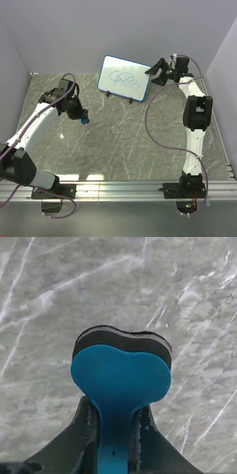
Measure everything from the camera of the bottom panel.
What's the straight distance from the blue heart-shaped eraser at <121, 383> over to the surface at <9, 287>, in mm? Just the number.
185

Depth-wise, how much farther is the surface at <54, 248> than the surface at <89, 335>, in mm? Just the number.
147

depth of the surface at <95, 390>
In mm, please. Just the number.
119

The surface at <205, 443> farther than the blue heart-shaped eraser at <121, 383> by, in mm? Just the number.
305

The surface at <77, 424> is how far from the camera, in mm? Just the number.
109

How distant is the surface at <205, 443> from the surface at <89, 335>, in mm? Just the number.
349

